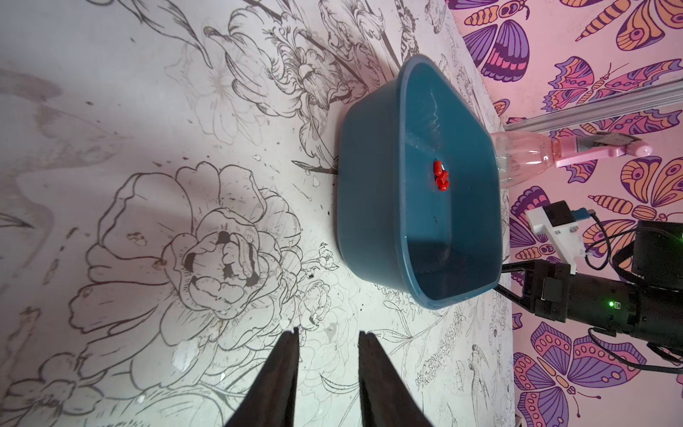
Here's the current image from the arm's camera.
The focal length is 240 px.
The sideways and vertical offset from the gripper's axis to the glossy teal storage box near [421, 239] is 10.3 cm right and 6.1 cm down.
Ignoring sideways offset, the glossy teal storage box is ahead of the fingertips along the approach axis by 16.2 cm.
